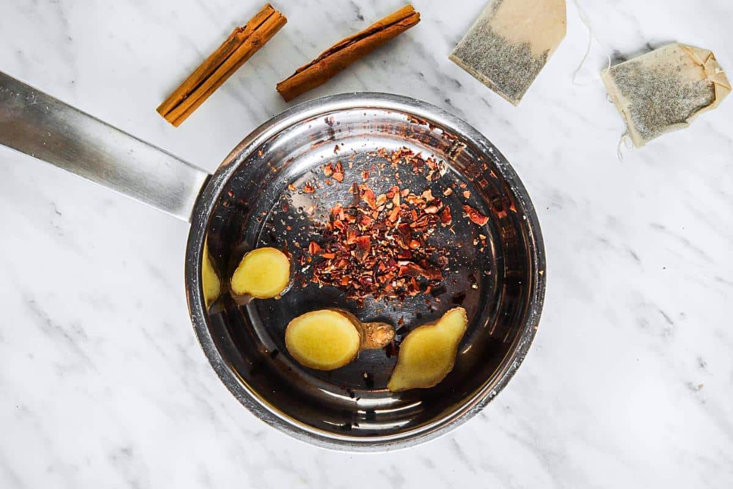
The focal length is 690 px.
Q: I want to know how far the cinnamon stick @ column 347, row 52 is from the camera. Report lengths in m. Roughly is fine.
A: 0.31 metres
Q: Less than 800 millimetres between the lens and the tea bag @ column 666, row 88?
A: Yes
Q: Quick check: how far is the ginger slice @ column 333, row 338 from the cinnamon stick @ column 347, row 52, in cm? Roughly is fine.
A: 13 centimetres
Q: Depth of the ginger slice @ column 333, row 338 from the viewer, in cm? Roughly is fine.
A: 30 centimetres
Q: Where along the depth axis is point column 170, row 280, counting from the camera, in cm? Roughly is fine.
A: 33 centimetres
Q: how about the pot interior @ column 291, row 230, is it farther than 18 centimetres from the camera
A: Yes
